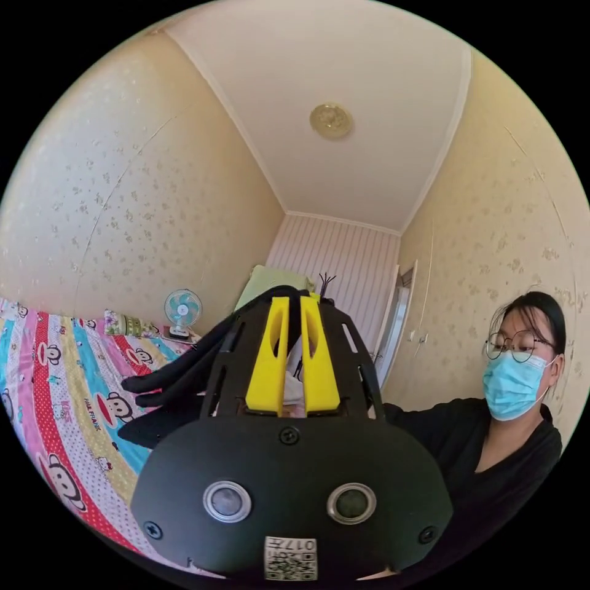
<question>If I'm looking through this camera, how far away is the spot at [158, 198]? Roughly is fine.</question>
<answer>101 cm</answer>
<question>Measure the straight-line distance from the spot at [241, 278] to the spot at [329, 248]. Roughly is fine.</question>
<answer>138 cm</answer>
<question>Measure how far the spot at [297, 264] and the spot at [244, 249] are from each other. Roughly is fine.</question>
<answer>82 cm</answer>
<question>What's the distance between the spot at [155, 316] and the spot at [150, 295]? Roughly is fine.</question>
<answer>21 cm</answer>
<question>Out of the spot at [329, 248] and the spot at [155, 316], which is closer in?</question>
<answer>the spot at [155, 316]</answer>
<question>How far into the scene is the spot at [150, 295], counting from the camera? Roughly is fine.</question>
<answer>125 cm</answer>
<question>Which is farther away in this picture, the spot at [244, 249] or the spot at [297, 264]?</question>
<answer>the spot at [297, 264]</answer>
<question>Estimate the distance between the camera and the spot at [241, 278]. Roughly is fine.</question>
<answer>232 cm</answer>
